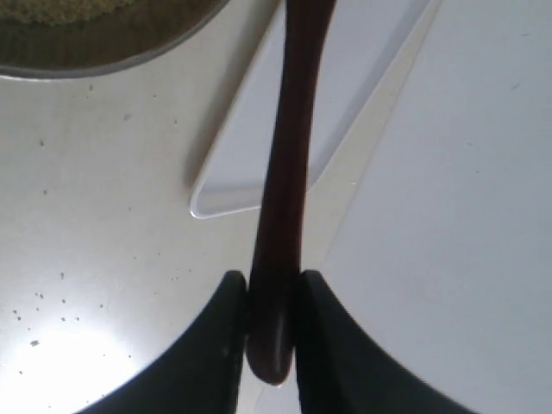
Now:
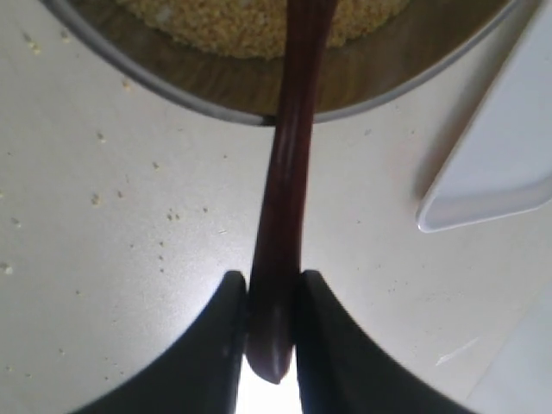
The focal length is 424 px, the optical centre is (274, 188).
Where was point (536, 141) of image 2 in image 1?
hidden
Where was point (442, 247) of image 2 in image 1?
[219, 234]
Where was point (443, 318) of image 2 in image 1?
hidden
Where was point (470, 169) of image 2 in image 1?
[234, 161]
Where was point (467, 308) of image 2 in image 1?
hidden
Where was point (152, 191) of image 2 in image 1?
out of view
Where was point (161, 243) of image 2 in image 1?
out of view
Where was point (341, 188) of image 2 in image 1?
[104, 172]
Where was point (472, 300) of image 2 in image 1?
hidden
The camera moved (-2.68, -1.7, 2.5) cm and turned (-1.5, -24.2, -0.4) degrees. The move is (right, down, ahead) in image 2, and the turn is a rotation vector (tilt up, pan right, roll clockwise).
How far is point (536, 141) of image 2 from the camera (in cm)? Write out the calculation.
Match in image 1: hidden, so can't triangulate
Depth ~ 32.7 cm
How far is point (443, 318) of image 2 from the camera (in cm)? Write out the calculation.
Match in image 1: hidden, so can't triangulate
Depth ~ 52.0 cm
